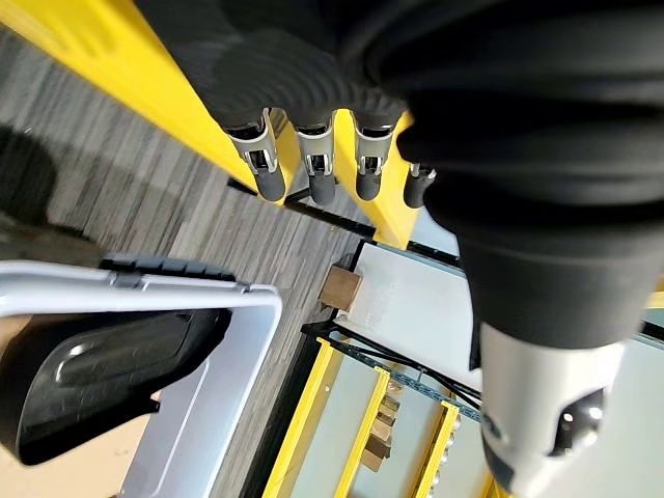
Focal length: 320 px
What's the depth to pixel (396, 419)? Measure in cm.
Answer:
162.3cm.
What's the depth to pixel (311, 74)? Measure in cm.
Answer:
7.6cm.
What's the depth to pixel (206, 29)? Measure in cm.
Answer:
6.4cm.
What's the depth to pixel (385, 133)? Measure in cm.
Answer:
13.6cm.
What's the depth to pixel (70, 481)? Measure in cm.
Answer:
35.9cm.
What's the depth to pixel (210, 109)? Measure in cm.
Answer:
9.4cm.
